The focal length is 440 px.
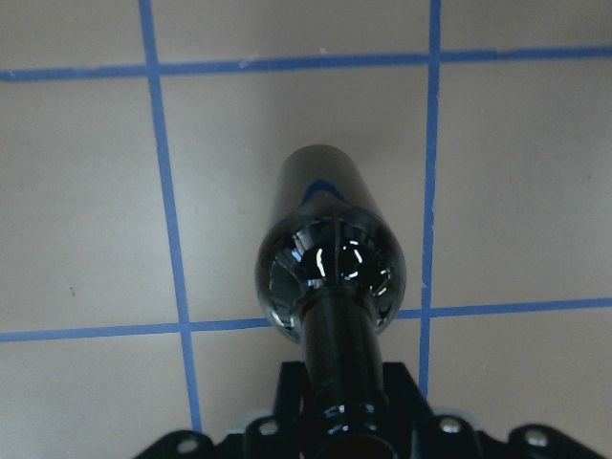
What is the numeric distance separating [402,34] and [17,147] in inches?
13.71

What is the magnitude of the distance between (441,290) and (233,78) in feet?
0.92

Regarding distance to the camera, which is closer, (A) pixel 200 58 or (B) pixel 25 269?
(A) pixel 200 58

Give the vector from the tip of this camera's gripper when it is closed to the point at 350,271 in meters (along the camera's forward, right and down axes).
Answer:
(0.025, 0.005, -0.041)

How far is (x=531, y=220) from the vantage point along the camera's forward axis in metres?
0.42

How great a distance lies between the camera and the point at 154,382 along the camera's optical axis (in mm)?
453

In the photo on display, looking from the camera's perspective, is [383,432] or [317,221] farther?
[317,221]

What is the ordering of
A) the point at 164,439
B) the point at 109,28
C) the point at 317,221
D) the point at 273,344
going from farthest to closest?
the point at 273,344 → the point at 109,28 → the point at 317,221 → the point at 164,439

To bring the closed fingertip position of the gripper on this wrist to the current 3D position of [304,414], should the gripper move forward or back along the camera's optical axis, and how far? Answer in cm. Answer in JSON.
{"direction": "back", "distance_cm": 3.1}

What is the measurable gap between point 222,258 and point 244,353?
0.10 meters

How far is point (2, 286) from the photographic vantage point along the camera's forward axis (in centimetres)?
42.0

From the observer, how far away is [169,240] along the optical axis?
0.41 m

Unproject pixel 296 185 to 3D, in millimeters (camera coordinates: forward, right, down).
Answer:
(250, -8, -24)

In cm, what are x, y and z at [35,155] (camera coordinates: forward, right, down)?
(38.9, -24.2, -6.5)

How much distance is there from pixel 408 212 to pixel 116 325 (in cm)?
30.5

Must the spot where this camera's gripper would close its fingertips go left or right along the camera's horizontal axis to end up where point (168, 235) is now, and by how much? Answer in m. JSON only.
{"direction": "left", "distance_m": 0.144}

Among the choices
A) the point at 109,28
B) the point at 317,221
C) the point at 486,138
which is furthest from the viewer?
the point at 486,138

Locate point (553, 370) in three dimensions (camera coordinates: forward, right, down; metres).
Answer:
(0.470, 0.259, 0.151)

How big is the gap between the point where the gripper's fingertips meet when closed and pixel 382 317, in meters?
0.05

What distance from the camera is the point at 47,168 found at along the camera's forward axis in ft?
1.29

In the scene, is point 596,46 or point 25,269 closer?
point 596,46

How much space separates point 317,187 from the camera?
23.5cm

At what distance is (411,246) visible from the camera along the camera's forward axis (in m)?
0.43

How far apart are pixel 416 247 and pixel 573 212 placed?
0.15 metres

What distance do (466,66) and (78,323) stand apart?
0.43 m

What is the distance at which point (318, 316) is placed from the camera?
165 millimetres

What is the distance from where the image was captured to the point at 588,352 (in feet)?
1.53
